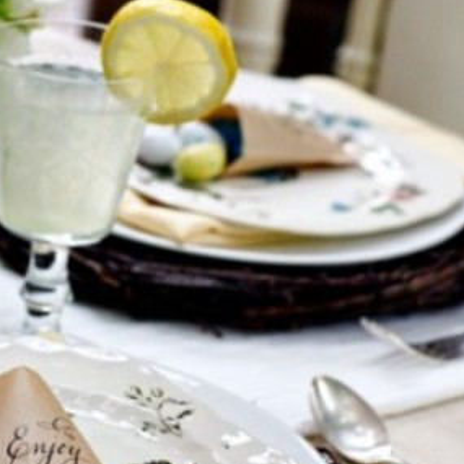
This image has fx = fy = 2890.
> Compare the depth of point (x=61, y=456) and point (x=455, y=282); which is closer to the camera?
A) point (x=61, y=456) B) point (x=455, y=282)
A
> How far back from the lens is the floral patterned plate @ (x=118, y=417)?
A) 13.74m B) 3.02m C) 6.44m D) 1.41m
D
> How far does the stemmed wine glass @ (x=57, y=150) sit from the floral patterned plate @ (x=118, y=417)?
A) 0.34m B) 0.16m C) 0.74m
B
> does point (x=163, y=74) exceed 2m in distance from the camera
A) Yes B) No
B
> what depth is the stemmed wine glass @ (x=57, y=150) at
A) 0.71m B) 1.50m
B
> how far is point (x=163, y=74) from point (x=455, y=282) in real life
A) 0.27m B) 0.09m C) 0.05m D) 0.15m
A
